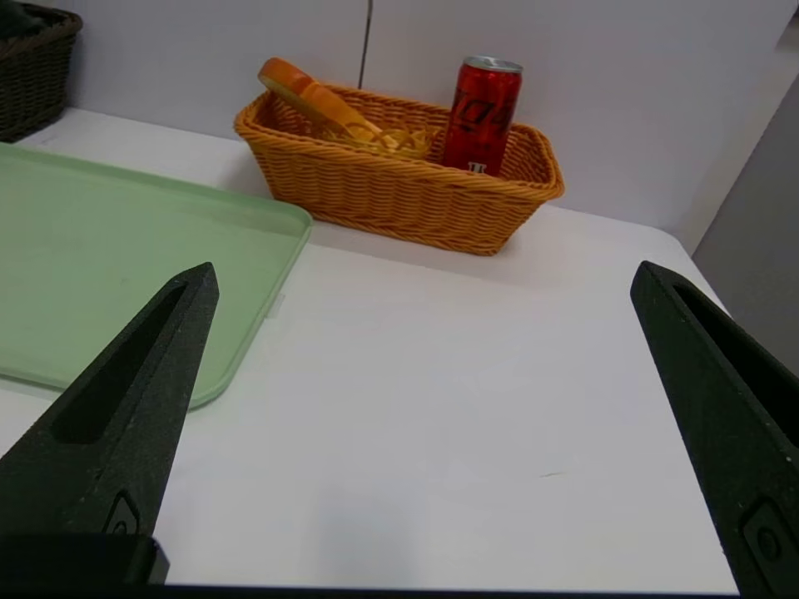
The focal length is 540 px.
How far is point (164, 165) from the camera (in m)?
0.562
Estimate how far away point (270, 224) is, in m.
0.495
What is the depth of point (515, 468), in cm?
31.1
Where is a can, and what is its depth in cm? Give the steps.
Pixel: (482, 113)
Edge pixels: (451, 108), (511, 121)
Span in pixels = sqrt((511 - 451)**2 + (121 - 108)**2) = 61 px
Actual span ~ 5.4 cm
Depth = focal length * actual span / span in pixels = 540 * 5.4 / 61 = 47.8 cm
